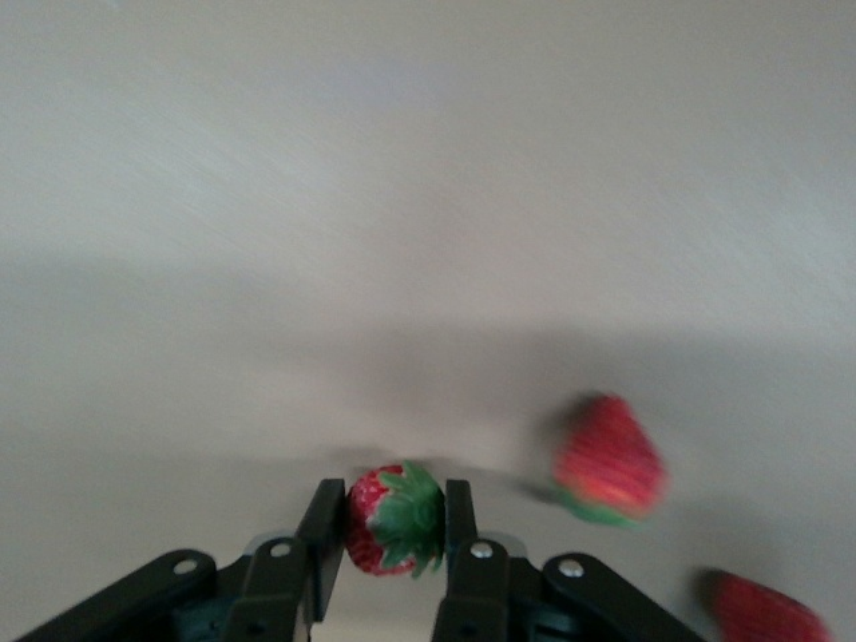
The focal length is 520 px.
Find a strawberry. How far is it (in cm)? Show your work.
Pixel: (393, 538)
Opposite edges: (392, 574), (399, 466)
Span in pixels = sqrt((399 - 392)^2 + (574 - 466)^2) = 108 px
Real span: about 2.9 cm
Depth = focal length * real span / span in pixels = 520 * 2.9 / 108 = 14.0 cm
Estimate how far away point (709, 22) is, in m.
0.156
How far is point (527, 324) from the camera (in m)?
0.168
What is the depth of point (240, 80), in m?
0.159
